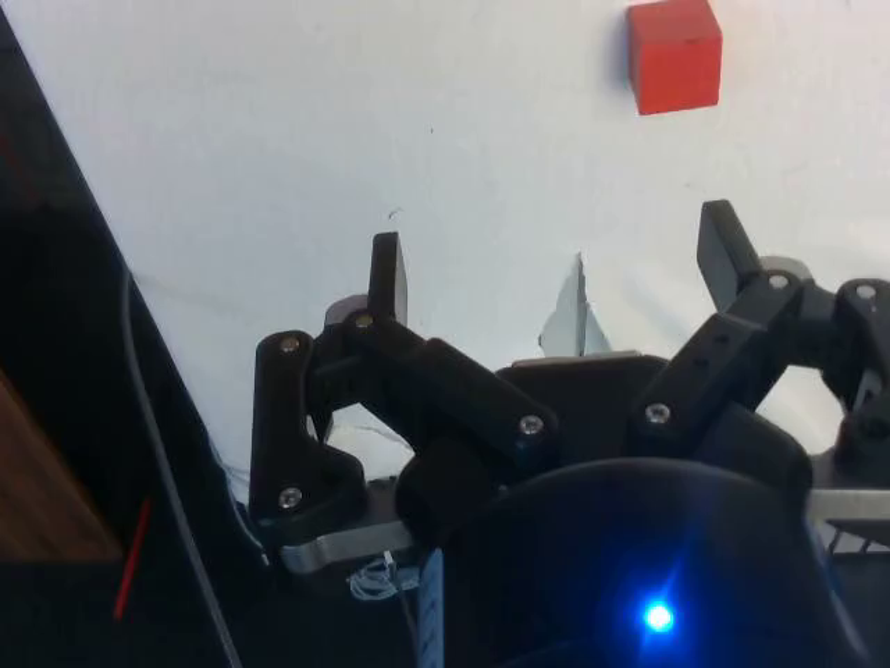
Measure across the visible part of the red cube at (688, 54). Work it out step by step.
Physical size ≈ 5.3 cm
Opposite edges: (631, 58), (721, 53)
Size in the image = √((721 − 631)² + (58 − 53)²) = 90 px
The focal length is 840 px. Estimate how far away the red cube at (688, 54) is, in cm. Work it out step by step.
Distance = focal length × physical size / size in the image = 840 × 5.3 / 90 = 49.5 cm
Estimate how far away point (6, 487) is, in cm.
125.7
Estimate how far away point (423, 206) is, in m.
0.656
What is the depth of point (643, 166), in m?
0.624
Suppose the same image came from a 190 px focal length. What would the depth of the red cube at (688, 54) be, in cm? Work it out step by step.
Distance = focal length × physical size / size in the image = 190 × 5.3 / 90 = 11.2 cm
